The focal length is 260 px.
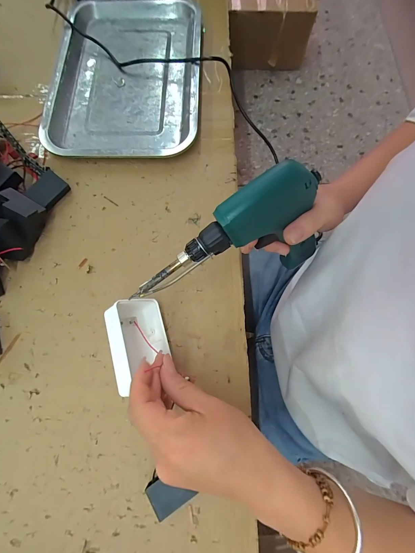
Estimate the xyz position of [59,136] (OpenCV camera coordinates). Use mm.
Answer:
(-206, -196, 362)

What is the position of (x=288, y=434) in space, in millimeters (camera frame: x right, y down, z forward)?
(116, 226, 384)

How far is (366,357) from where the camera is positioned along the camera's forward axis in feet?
0.596

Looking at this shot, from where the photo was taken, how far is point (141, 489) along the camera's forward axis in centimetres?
25.8

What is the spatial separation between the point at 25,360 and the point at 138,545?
0.210m

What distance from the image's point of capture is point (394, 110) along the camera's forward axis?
1.425 meters

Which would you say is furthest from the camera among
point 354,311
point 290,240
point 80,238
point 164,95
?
point 164,95

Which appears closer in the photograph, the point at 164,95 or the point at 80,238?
the point at 80,238

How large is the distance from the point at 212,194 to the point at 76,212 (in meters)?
0.177

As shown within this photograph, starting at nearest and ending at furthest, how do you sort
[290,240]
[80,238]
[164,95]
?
[290,240], [80,238], [164,95]

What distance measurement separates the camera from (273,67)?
1512mm

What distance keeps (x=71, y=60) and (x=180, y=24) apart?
18.7 cm

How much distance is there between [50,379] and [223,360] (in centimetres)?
18.8

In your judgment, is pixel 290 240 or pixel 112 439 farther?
pixel 112 439

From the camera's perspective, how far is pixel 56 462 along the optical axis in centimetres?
26.4

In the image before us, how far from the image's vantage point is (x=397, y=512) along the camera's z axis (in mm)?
219

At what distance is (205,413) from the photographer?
196 millimetres

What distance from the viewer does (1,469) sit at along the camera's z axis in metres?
0.263

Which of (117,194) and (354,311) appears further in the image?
(117,194)

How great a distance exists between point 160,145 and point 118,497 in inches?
15.97

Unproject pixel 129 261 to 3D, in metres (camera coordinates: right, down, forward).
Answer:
(-0.095, -0.019, 0.320)

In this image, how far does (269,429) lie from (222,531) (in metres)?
0.166

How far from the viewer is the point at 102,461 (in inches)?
10.41
